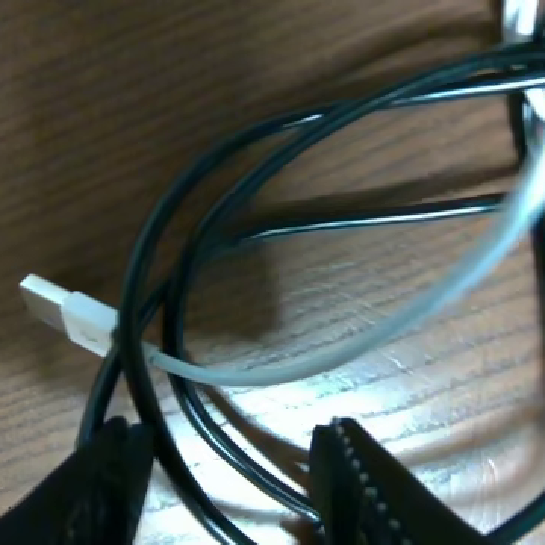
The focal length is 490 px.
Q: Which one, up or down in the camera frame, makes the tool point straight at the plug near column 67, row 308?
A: Up.
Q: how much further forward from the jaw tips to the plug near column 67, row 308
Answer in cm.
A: 2.9 centimetres.
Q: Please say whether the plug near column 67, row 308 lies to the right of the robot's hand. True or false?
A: False.
